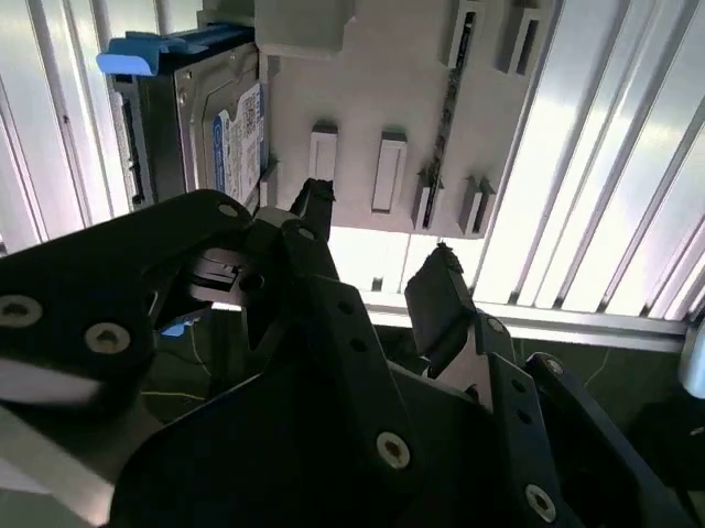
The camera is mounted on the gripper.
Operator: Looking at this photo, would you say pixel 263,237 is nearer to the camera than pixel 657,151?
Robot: Yes.
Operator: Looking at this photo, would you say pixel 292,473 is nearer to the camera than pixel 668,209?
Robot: Yes.
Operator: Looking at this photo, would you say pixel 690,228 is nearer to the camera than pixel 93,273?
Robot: No.
